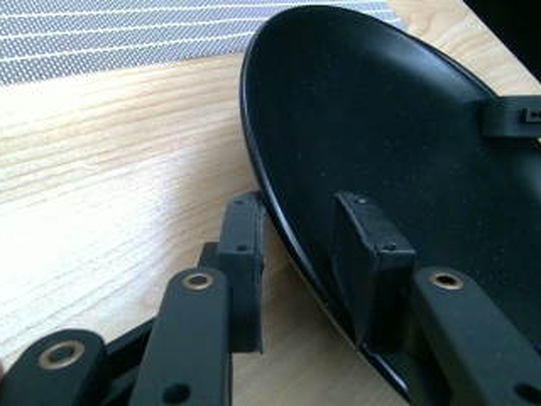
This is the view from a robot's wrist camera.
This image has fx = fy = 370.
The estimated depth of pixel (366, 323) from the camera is 7.8 cm.
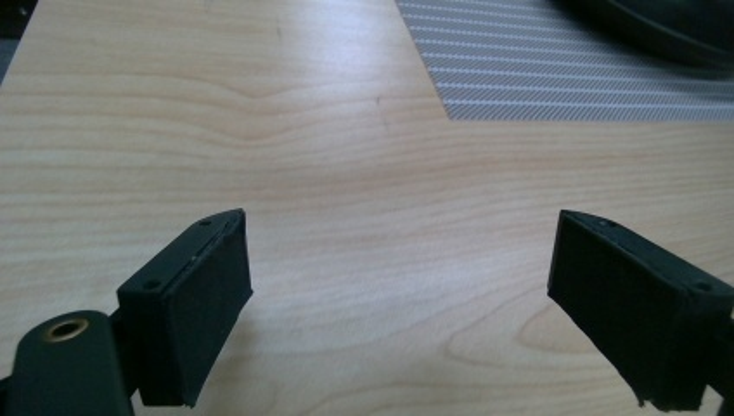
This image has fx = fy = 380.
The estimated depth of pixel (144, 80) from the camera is 15.7 cm.
